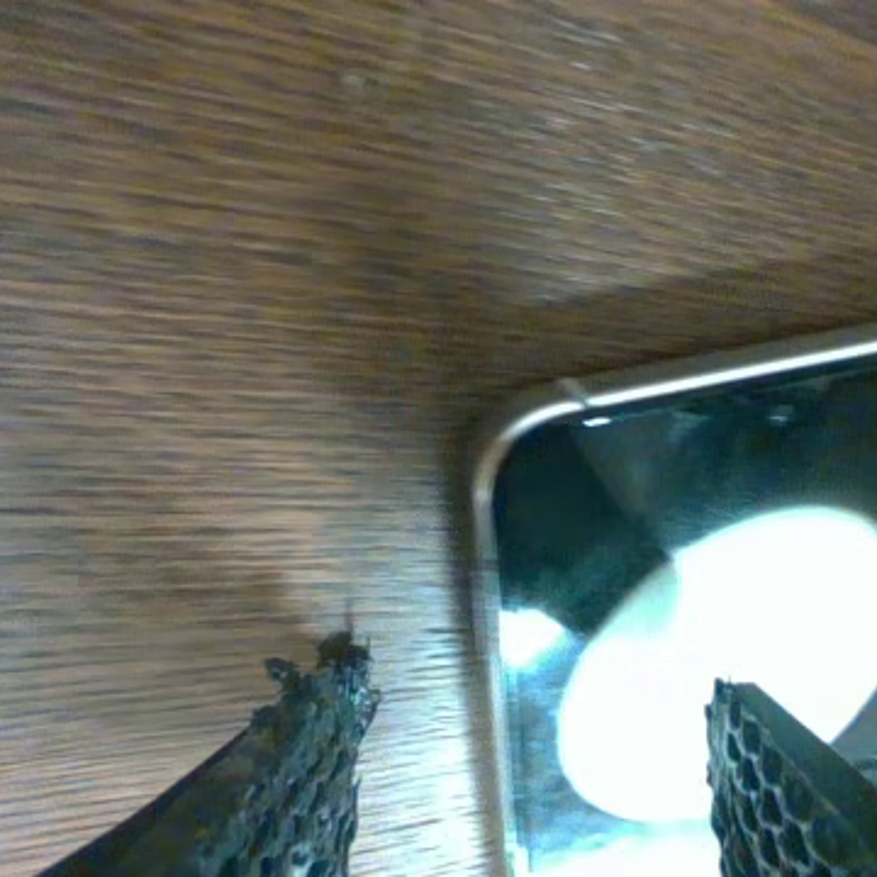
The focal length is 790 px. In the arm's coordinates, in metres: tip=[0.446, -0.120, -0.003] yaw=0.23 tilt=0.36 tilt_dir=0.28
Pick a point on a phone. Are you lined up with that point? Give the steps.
Phone: pixel (722, 495)
Spot straight below the gripper: (531, 703)
Offset right in the picture ≈ 0.023 m
Offset up in the picture ≈ 0.027 m
Picture right, in the arm's axes = (cos(yaw), sin(yaw)) = (cos(0.23), sin(0.23)) = (0.974, 0.228)
Picture up, in the arm's axes = (-sin(yaw), cos(yaw)) = (-0.228, 0.974)
Move = offset right · picture right + offset up · picture up = 0.023 · (0.974, 0.228) + 0.027 · (-0.228, 0.974) = (0.016, 0.032) m
Target = tip + move = (0.446, -0.120) + (0.016, 0.032) = (0.462, -0.088) m
Length of the move = √(0.016² + 0.032²) = 0.036 m
Lined up (within 0.02 m)? 0.036 ≥ 0.02, so no
